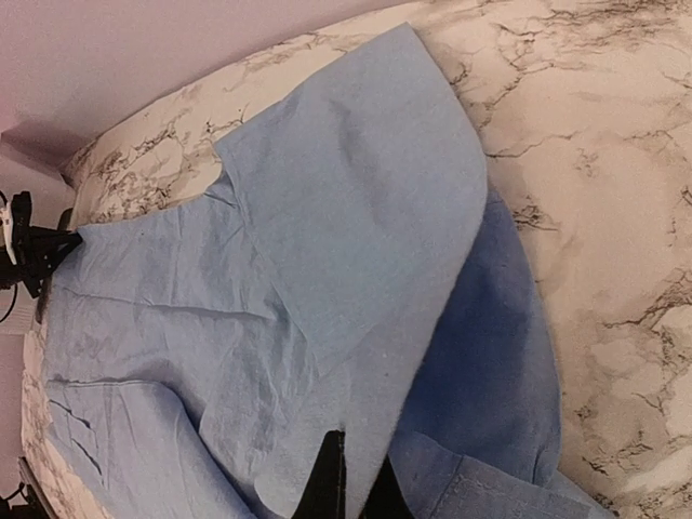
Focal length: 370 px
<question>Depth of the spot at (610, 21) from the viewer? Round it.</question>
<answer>roughly 16 centimetres</answer>
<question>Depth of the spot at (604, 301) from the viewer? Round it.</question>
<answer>roughly 14 centimetres</answer>
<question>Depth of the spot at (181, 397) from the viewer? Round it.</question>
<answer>roughly 27 centimetres</answer>
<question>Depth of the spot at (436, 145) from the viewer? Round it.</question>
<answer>roughly 20 centimetres</answer>
